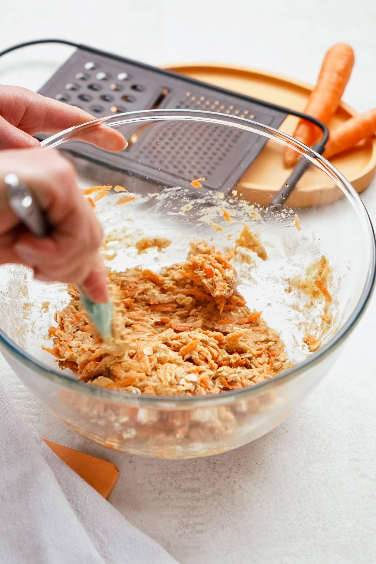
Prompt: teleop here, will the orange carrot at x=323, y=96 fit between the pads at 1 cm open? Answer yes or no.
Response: no

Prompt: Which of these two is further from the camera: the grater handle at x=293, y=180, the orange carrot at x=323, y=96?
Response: the orange carrot

